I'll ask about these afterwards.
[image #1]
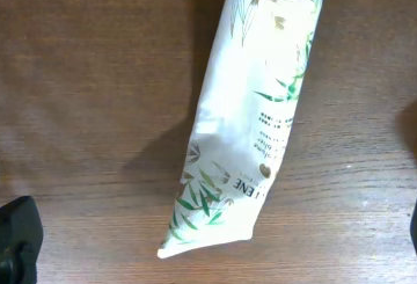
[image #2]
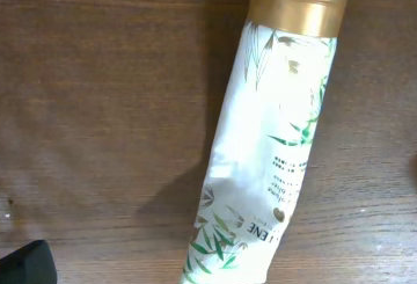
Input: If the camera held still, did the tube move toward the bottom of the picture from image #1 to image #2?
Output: Yes
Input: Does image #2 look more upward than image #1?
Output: Yes
